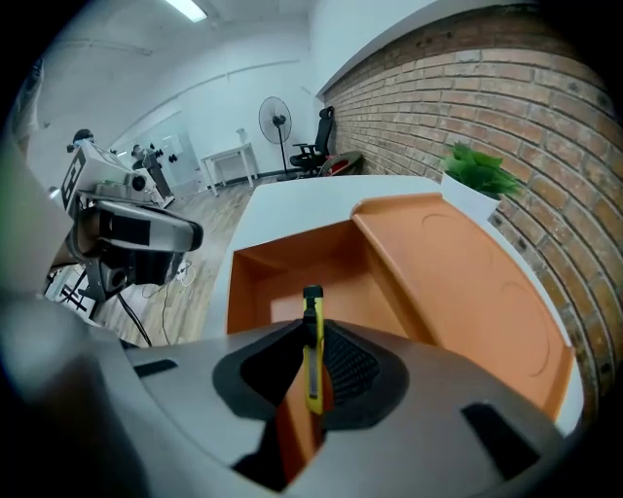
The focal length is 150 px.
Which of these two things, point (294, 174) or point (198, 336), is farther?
point (294, 174)

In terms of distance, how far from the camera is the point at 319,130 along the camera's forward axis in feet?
6.302

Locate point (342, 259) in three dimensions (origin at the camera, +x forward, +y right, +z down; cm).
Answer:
(18.0, 3.7, 1.4)

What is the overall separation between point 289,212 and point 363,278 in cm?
20.2

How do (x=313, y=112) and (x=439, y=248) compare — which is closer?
(x=439, y=248)

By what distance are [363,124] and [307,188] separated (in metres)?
1.185

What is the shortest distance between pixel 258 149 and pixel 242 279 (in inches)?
122.37

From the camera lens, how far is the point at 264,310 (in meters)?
0.146

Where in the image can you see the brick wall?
(467,88)

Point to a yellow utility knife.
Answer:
(311,351)

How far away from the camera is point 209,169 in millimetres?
2355

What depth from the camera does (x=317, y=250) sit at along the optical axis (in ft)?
0.541

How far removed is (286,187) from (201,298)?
1.112 meters

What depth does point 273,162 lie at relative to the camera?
2610 mm

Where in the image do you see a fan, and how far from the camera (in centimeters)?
(274, 122), 196.2 centimeters

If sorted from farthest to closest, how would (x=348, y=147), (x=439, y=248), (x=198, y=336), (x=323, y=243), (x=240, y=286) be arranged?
(x=348, y=147), (x=198, y=336), (x=323, y=243), (x=240, y=286), (x=439, y=248)

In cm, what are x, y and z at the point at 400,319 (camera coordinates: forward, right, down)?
(11.7, 8.2, 6.7)

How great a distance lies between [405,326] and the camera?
0.110m

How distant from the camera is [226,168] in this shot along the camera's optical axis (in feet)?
7.930

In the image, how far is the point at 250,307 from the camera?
13.7cm

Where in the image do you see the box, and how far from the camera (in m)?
[321, 273], 0.171 m
